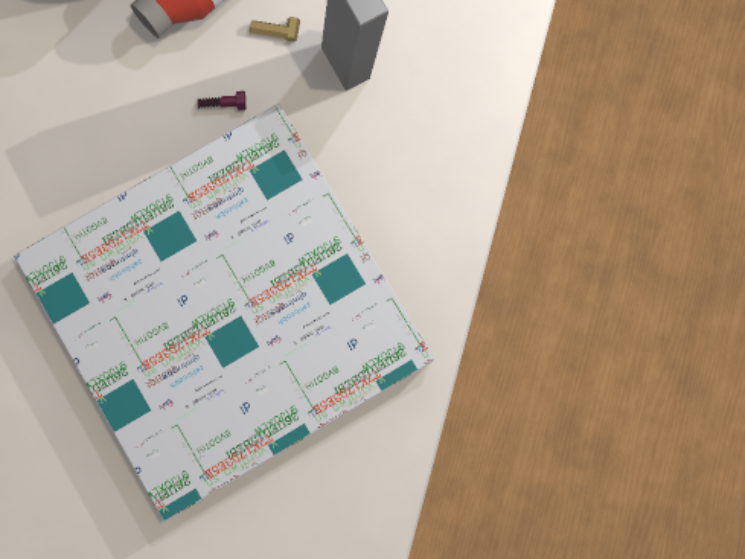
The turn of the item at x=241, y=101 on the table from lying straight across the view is 4°.
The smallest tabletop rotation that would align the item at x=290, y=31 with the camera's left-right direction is 9°.
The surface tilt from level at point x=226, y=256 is 0°.
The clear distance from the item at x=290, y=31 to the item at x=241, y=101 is 0.044 m.
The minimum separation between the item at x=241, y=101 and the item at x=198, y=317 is 0.012 m.
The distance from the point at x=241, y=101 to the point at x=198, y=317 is 0.158 m.
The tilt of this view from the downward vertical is 9°.
